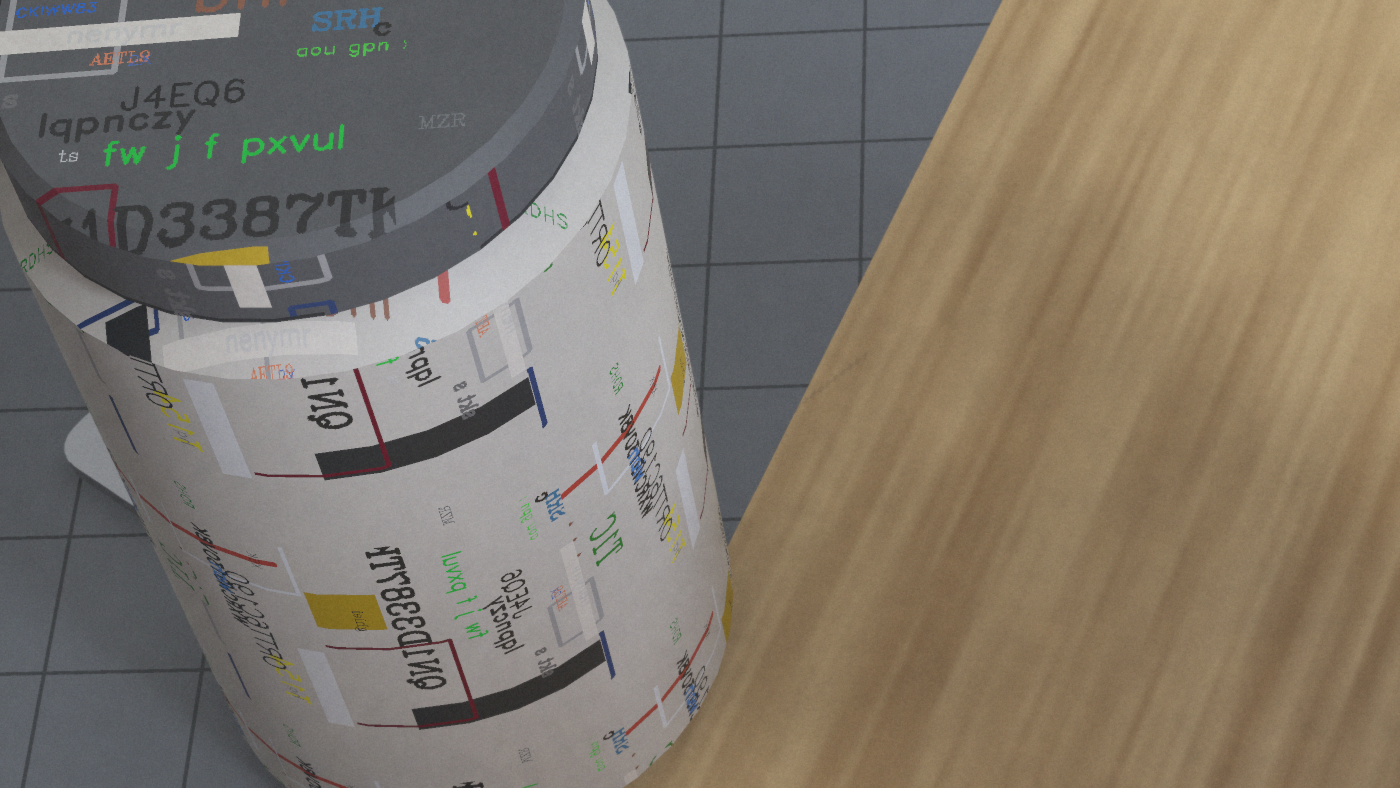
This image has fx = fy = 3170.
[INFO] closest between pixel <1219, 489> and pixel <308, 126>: pixel <308, 126>
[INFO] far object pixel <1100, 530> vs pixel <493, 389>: pixel <1100, 530>
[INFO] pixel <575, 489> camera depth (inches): 16.4
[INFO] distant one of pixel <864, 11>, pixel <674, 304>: pixel <864, 11>
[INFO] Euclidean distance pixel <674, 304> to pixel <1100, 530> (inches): 4.0
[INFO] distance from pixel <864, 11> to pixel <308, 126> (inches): 8.4
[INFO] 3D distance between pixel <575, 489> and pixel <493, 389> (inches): 1.2
